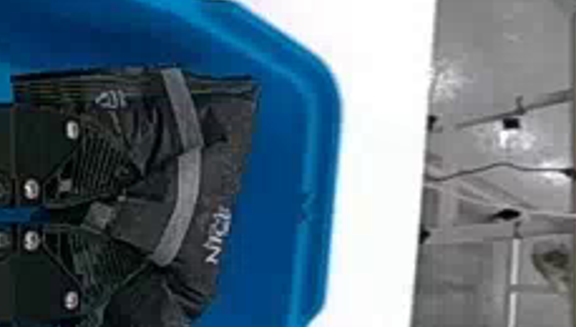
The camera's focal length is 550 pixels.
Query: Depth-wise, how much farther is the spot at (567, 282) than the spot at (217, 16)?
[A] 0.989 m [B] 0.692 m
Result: A
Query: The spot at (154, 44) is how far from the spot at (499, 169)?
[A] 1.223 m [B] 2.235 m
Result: B
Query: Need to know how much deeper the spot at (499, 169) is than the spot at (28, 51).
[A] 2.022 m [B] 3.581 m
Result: A
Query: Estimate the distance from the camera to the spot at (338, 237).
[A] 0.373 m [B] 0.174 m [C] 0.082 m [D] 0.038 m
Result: A
